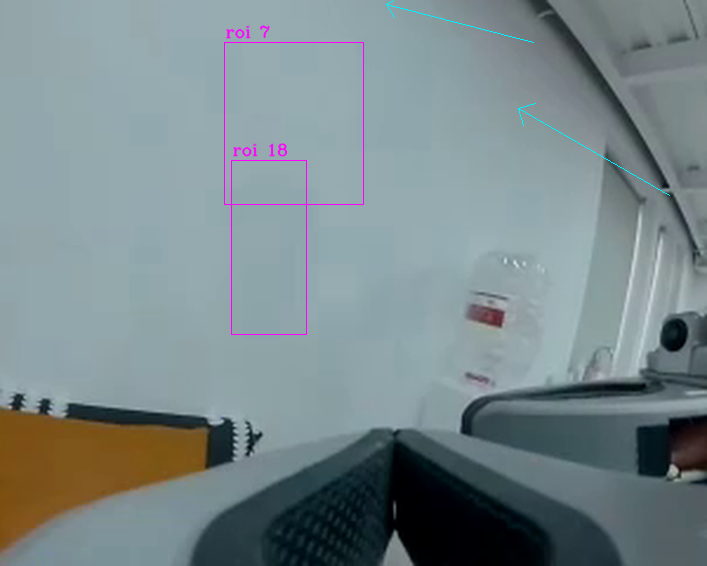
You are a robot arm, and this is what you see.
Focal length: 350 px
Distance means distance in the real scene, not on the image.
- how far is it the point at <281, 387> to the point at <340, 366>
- ~7.6 inches.
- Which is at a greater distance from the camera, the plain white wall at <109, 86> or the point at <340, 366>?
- The point at <340, 366>.
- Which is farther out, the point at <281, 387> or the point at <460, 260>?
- The point at <460, 260>.
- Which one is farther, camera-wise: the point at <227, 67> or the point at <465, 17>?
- The point at <465, 17>.
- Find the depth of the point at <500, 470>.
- ~3.1 inches.
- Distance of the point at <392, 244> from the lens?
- ~44.4 inches.
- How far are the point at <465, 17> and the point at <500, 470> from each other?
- ~62.2 inches.
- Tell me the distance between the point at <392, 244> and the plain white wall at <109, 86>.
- ~34.6 inches.
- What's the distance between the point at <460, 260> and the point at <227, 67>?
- ~39.4 inches.
